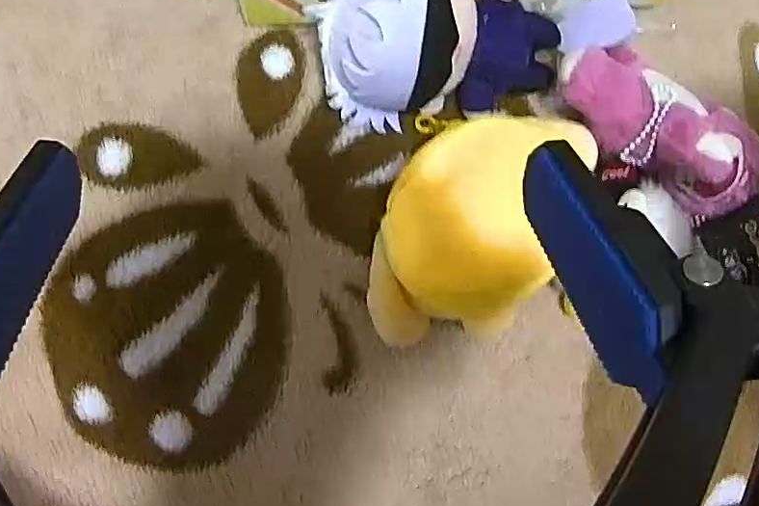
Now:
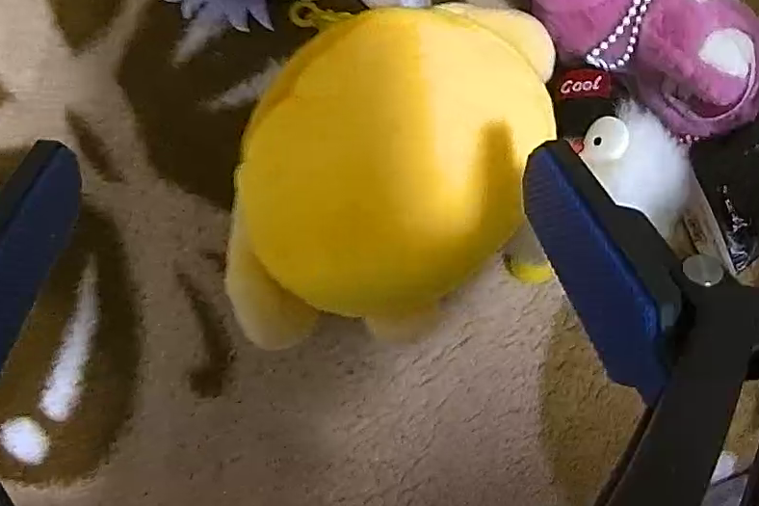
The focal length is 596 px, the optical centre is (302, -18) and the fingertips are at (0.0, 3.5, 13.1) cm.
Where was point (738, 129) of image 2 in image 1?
[734, 210]
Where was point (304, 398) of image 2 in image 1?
[409, 396]
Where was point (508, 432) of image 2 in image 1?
[558, 435]
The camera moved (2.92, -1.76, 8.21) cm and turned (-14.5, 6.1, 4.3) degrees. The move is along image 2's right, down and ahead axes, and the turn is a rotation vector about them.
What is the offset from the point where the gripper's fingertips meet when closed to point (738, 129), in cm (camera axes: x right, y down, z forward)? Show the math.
Match in image 1: (734, 210)
Lens distortion: too large to triangulate
Depth by eye ≈ 16.1 cm
Right of the camera ≈ 15.1 cm
Down from the camera ≈ 5.1 cm
From the fingertips = (right, down, depth) − fingertips = (15.1, 5.1, 16.1) − (0.0, 3.5, 13.1) = (15.1, 1.6, 3.0) cm
Between the fingers? no
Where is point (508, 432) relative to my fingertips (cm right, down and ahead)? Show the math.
Match in image 1: (558, 435)
Lens distortion: too large to triangulate
Depth by eye ≈ 14.1 cm
Right of the camera ≈ 6.6 cm
Down from the camera ≈ 14.3 cm
From the fingertips = (right, down, depth) − fingertips = (6.6, 14.3, 14.1) − (0.0, 3.5, 13.1) = (6.6, 10.8, 1.0) cm
Between the fingers? no
